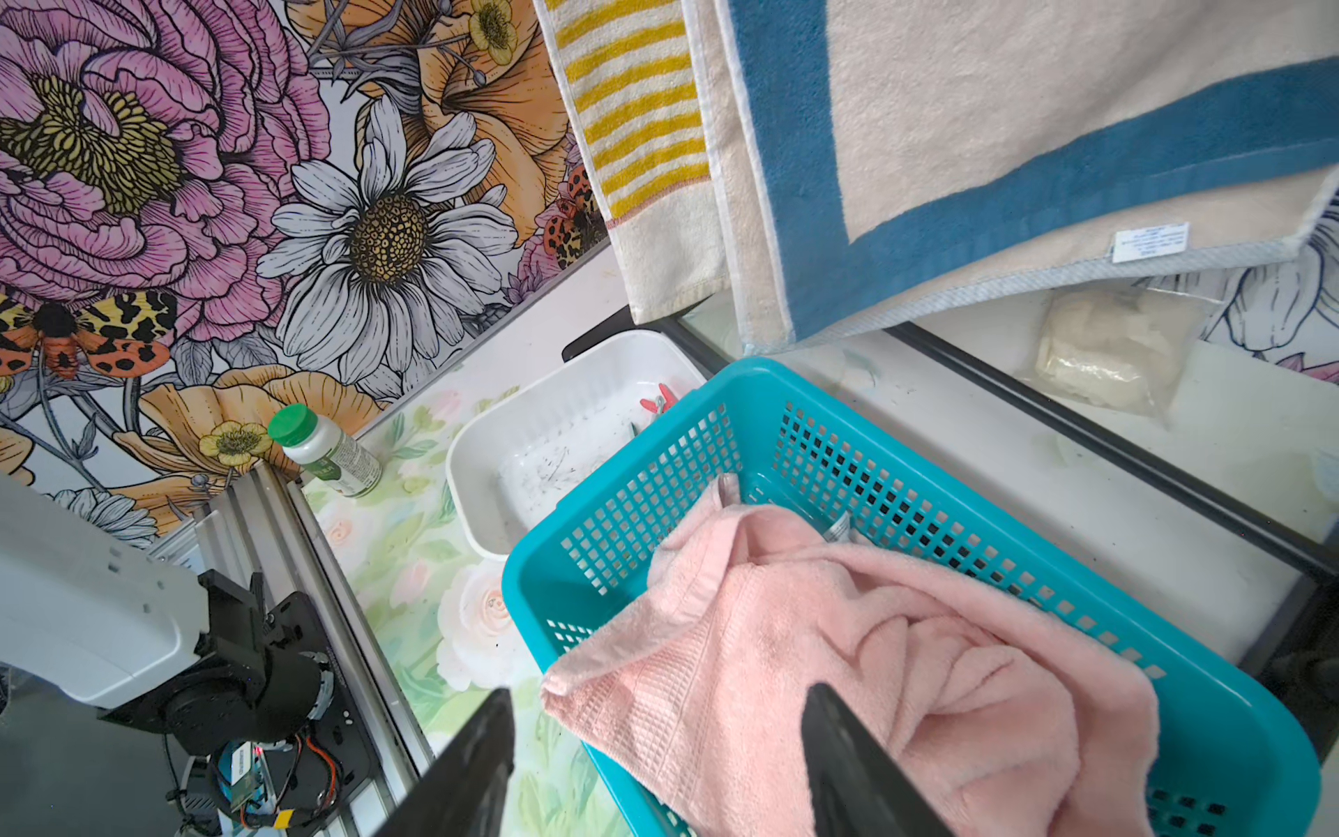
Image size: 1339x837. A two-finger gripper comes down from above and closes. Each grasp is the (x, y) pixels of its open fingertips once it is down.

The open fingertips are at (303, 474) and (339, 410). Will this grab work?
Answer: Yes

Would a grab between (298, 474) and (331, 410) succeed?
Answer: Yes

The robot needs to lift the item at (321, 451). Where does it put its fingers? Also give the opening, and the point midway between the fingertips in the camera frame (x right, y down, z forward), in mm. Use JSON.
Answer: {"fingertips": [[284, 469], [340, 414]], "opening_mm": 69, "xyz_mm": [-342, 3, 466]}

